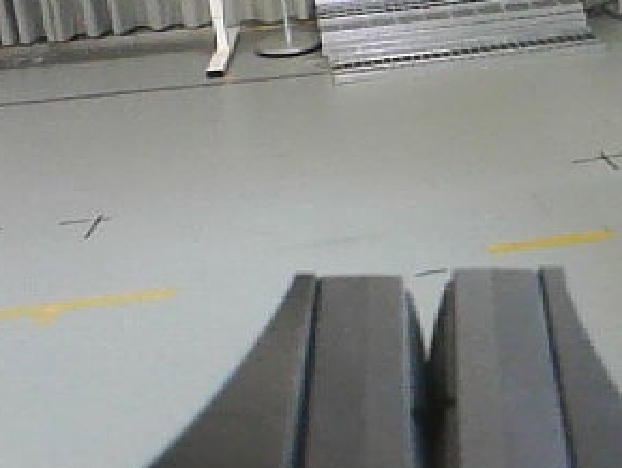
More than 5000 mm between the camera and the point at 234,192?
no
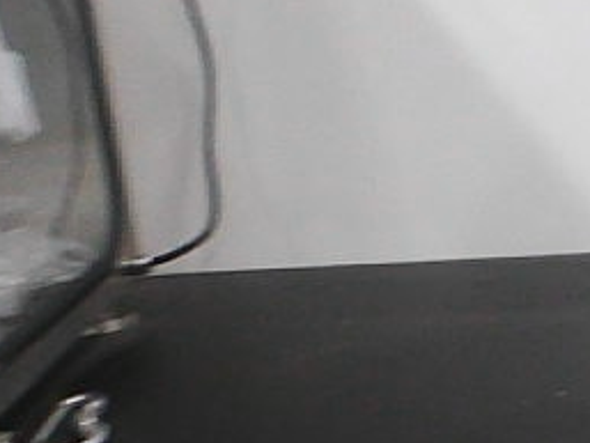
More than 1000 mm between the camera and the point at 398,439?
no
